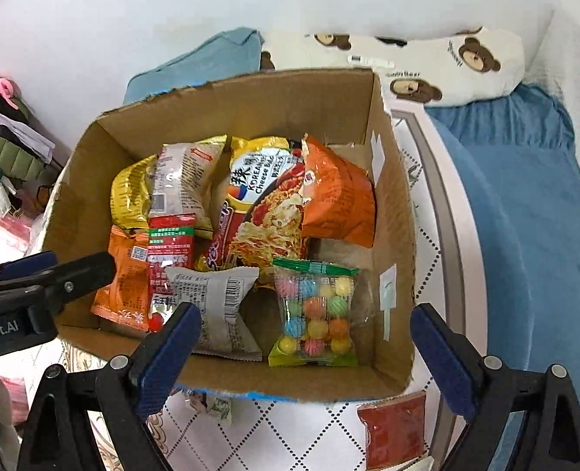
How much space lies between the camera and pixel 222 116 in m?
0.260

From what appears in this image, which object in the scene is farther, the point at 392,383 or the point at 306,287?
the point at 306,287

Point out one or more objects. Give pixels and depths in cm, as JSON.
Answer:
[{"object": "open cardboard box", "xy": [391, 259], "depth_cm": 18.1}, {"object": "small red packet", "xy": [393, 430], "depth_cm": 18.6}, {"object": "bear-print pillow", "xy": [450, 60], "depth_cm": 62.6}, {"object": "Sedaap noodle pack", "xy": [264, 204], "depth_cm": 23.7}, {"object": "blue blanket", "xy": [533, 218], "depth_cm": 49.4}, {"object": "grey-white packet", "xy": [215, 303], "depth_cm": 20.2}]

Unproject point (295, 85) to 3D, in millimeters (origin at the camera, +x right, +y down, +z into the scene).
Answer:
(4, -137, 221)

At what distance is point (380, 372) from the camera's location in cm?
16.9

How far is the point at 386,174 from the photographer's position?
0.195m

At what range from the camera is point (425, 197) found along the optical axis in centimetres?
25.6

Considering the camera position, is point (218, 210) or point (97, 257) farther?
point (218, 210)

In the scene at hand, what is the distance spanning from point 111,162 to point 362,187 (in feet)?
1.005

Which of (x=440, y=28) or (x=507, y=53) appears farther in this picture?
(x=440, y=28)

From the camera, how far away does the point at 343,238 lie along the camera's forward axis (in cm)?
22.5

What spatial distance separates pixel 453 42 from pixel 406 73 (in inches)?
9.32

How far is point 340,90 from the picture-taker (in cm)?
22.2

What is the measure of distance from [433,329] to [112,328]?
1.023ft

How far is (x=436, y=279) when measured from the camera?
0.222 meters

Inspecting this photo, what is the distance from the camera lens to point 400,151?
0.165 m

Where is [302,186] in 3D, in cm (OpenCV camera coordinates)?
(1.1, -4.4, 23.7)

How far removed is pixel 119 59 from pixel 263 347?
135.6 cm
